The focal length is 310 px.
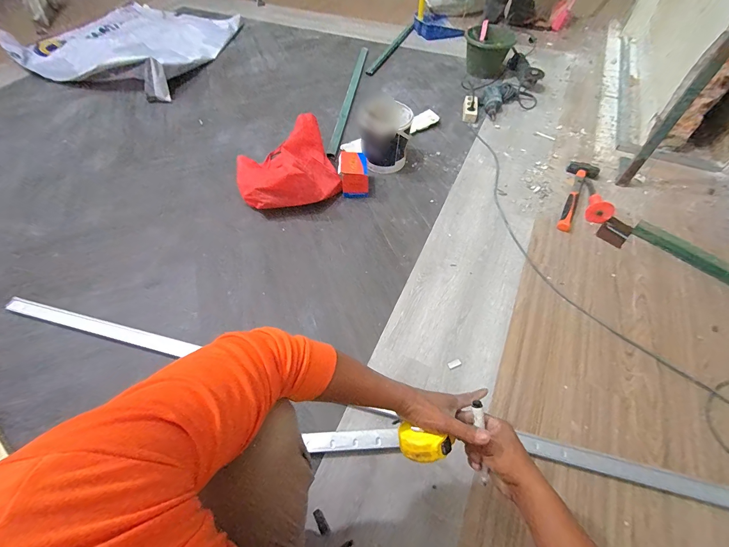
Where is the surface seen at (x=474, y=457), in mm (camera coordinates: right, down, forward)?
(171, 285, 485)

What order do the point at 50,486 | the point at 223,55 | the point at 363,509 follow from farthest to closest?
the point at 223,55
the point at 363,509
the point at 50,486

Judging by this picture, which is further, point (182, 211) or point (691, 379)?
point (182, 211)

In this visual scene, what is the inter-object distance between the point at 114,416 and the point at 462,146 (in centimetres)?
136.3

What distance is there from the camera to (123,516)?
0.606 feet

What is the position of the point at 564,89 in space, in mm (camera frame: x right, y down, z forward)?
(966, -889, 1510)

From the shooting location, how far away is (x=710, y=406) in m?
0.727

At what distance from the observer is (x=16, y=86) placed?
5.451 ft

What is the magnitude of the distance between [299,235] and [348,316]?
34.1cm

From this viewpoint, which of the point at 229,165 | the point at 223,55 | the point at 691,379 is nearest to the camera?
the point at 691,379

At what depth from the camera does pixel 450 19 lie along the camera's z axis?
1924 millimetres

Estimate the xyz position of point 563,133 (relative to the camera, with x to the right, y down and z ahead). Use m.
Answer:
(0.839, -0.592, 1.320)

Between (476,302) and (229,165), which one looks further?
(229,165)

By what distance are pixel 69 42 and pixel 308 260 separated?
7.144ft

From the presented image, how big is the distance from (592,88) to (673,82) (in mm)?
367

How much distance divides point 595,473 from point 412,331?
1.591 feet

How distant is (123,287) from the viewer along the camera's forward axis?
95.7cm

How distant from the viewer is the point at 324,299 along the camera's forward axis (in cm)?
91.9

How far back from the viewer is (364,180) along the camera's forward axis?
110.1 centimetres

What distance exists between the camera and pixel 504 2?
1.676 metres

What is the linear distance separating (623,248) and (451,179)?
594 millimetres

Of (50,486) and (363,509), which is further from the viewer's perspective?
(363,509)

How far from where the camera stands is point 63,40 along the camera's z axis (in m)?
1.844
